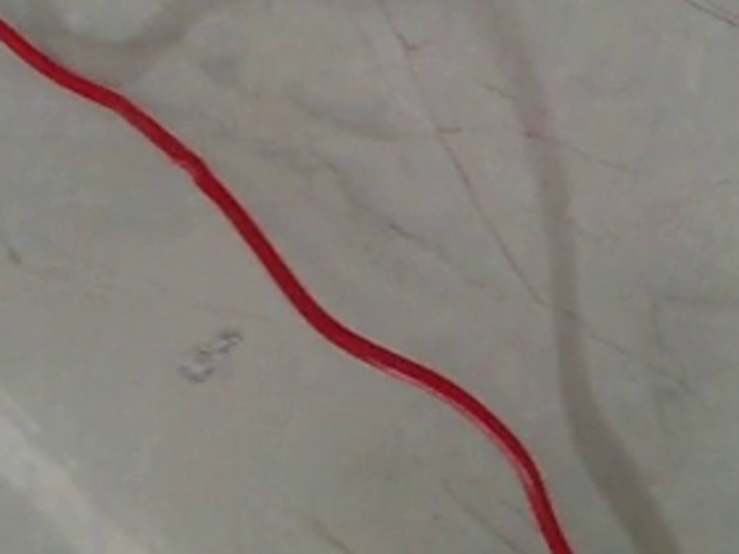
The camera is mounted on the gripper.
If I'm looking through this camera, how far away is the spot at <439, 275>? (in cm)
~16.1 cm
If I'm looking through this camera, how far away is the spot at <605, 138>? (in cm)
~15.7 cm
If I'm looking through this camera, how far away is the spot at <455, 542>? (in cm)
~15.8 cm
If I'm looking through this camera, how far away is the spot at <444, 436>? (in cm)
~16.0 cm
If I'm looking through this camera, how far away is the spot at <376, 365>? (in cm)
~16.3 cm
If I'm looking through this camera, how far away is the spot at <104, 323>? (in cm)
~17.4 cm
